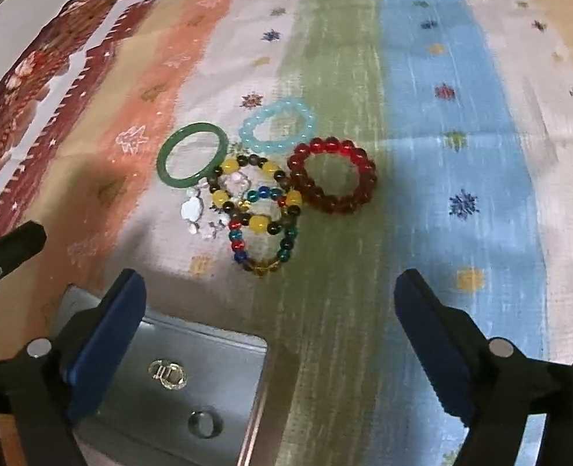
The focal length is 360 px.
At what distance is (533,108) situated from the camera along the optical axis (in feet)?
0.82

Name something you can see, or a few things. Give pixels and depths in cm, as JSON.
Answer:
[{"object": "tin", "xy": [249, 422], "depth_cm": 14.5}]

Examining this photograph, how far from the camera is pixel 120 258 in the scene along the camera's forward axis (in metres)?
0.28

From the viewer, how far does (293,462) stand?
7.39 inches

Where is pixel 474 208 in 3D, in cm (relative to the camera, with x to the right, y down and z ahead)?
(13.6, -1.4, 23.3)

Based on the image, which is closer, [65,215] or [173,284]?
[173,284]

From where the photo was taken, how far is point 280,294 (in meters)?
0.24

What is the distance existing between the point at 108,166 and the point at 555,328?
0.43 meters

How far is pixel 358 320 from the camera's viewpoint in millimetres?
222

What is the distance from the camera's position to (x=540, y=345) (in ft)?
0.58

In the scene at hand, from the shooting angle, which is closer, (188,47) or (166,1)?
(188,47)

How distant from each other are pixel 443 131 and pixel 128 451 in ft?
1.07

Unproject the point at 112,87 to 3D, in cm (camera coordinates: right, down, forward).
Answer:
(-24.4, -19.8, 42.5)

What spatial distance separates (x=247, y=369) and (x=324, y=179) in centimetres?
15.3

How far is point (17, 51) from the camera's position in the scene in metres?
0.63

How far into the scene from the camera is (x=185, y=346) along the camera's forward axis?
0.780 feet

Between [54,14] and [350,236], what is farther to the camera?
[54,14]

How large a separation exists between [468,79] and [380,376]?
0.27 metres
